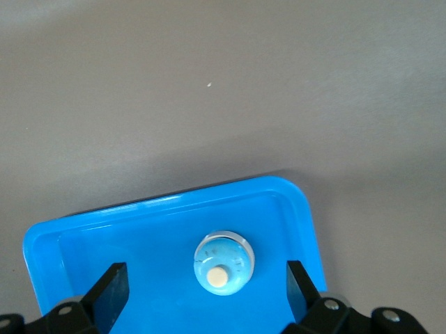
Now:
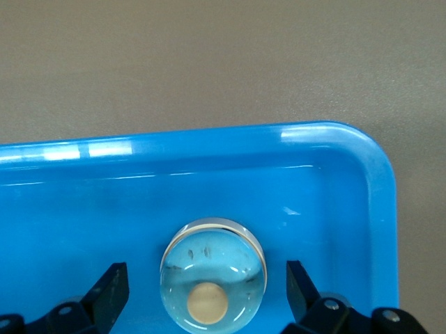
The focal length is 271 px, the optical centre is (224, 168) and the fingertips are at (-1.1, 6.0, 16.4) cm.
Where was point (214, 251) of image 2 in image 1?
[218, 251]
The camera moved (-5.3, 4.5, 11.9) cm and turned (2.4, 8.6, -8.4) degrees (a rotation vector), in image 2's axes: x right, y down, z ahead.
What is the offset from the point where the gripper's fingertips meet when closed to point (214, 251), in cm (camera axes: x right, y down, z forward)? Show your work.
In image 1: (218, 251)
Lens distortion: small
Without the rotation = (218, 251) rotated by (-2.4, -8.6, 8.4) degrees = (163, 260)
Disparity in x = 163 - 214 = -51 px
Pixels from centre = 163 - 224 = -61 px
Depth = (focal length * move right - pixels from centre * move ahead) / disparity = (271 * (-5.3) - (-61) * 11.9) / (-51) = (-1436.3 - (-725.9)) / (-51) = -710.4 / (-51) = 13.9 cm
Right of the camera = (x - centre x) * depth / focal length = (214 - 224) * 13.9 / 271 = -0.5 cm
Down from the camera = (y - centre y) * depth / focal length = (251 - 168) * 13.9 / 271 = 4.3 cm
Offset = (right, down, depth) - fingertips = (-0.5, 4.3, 13.9) - (-1.1, 6.0, 16.4) = (0.6, -1.7, -2.5) cm
Between the fingers? no
